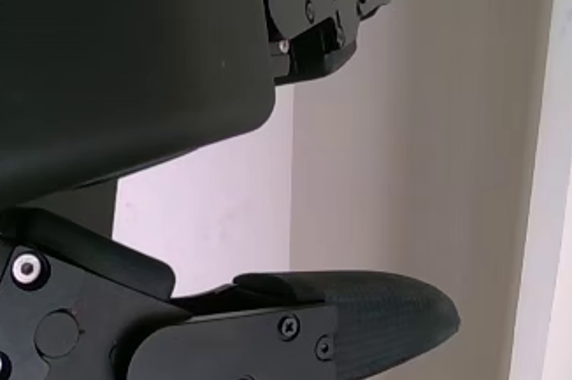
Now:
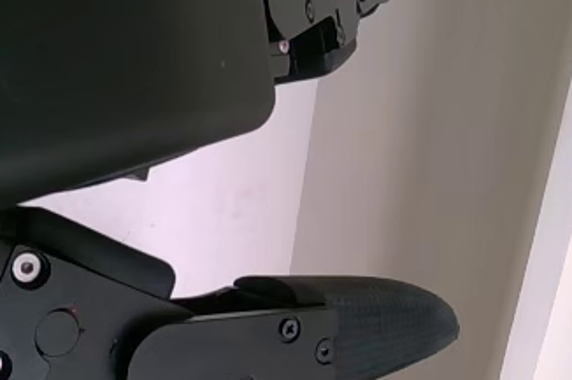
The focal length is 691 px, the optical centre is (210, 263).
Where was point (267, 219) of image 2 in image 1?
[259, 237]
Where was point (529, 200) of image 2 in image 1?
[520, 182]
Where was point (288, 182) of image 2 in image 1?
[277, 196]
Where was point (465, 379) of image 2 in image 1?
[478, 365]
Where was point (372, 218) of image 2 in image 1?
[368, 216]
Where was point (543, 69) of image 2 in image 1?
[518, 51]
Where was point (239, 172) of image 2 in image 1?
[221, 199]
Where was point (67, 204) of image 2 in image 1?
hidden
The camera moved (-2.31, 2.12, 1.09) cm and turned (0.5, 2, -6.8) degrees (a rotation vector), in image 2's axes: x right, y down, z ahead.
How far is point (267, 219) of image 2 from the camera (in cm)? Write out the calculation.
Same point in image 1: (259, 237)
Lens distortion: small
Corrected for the turn = (259, 237) rotated by (-0.5, -2, 6.8) degrees = (237, 248)
Parallax in x = 237 − 267 = -30 px
Pixels from centre = 237 − 210 = 27 px
Depth = (focal length × move right − pixels from centre × move ahead) / parallax = (691 × (-2.31) − 27 × 1.09) / (-30) = (-1596.21 − 29.43) / (-30) = -1625.64 / (-30) = 54.2 cm
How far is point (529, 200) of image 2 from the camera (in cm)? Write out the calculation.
Same point in image 1: (520, 182)
Lens distortion: small
Corrected for the turn = (520, 182) rotated by (-0.5, -2, 6.8) degrees = (498, 225)
Parallax in x = 498 − 529 = -31 px
Pixels from centre = 498 − 210 = 288 px
Depth = (focal length × move right − pixels from centre × move ahead) / parallax = (691 × (-2.31) − 288 × 1.09) / (-31) = (-1596.21 − 313.92) / (-31) = -1910.13 / (-31) = 61.6 cm
